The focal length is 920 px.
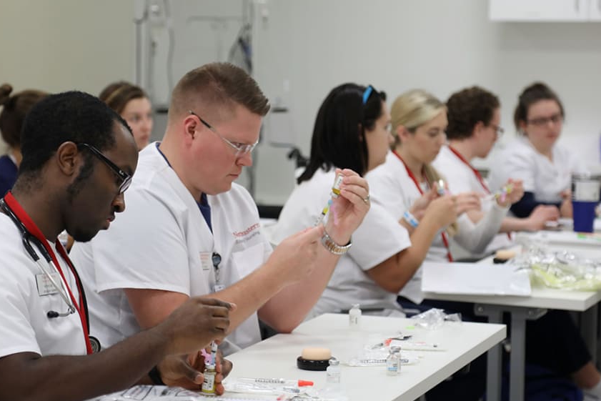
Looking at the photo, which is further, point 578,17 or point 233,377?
point 578,17

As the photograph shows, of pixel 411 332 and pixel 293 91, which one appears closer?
pixel 411 332

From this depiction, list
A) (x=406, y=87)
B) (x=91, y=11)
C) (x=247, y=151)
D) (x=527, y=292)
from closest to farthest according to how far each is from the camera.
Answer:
1. (x=247, y=151)
2. (x=527, y=292)
3. (x=91, y=11)
4. (x=406, y=87)

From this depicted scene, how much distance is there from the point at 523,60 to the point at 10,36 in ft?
12.0

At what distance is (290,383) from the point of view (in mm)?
1766

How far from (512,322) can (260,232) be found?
0.95 metres

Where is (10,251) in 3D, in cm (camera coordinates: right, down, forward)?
(-47, 8, 150)

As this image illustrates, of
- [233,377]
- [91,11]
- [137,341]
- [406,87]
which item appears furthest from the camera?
[406,87]

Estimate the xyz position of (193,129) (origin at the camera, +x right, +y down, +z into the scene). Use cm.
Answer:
(-25, -16, 212)

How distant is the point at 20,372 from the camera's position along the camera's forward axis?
137 cm

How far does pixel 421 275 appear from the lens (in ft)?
11.0

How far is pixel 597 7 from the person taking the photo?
20.8ft

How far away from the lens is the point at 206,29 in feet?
20.5

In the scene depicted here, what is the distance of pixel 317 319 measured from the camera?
2.47m

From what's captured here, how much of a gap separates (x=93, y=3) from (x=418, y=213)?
10.8 feet

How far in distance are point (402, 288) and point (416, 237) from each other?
7.2 inches

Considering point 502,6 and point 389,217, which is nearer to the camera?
point 389,217

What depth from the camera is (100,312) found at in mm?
2050

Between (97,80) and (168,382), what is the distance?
4617 millimetres

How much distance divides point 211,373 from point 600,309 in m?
2.78

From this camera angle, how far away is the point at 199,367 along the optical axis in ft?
5.65

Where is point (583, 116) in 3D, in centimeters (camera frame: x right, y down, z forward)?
(205, -61, 673)

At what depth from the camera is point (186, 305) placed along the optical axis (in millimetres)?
1457
